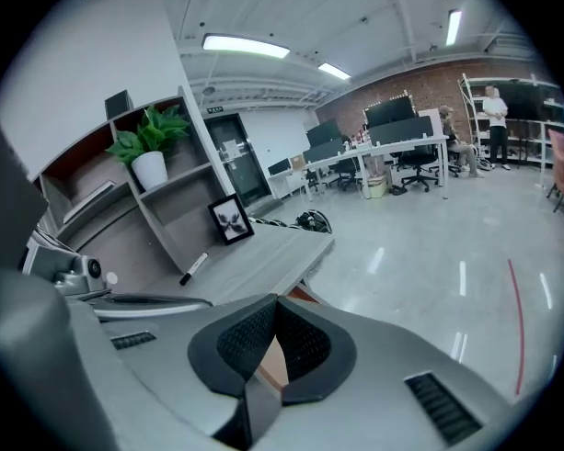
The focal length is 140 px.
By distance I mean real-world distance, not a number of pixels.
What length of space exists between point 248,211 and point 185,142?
2.801m

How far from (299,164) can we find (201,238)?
243.0 cm

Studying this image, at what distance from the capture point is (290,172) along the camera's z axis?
109.70 inches

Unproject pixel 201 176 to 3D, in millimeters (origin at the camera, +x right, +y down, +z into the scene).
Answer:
(-317, -194, 488)

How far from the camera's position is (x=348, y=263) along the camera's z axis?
1.082m

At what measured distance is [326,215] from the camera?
6.596 ft

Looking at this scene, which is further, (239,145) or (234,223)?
(239,145)

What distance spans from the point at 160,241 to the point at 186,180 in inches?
8.85

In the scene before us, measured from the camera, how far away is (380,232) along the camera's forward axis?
122.7cm

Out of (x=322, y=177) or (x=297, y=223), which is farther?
(x=322, y=177)

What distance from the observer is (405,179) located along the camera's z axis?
6.123 feet

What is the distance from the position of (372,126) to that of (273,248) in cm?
208.3

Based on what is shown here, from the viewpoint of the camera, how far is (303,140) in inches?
153.63

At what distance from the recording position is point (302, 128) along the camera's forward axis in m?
3.840

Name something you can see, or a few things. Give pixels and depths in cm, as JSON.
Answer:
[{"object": "marker", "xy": [194, 267], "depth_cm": 37.3}]

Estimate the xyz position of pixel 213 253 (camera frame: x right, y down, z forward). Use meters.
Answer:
(-0.238, 0.097, 0.452)

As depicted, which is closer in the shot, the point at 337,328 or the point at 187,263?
the point at 337,328

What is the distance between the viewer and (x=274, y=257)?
0.301 meters
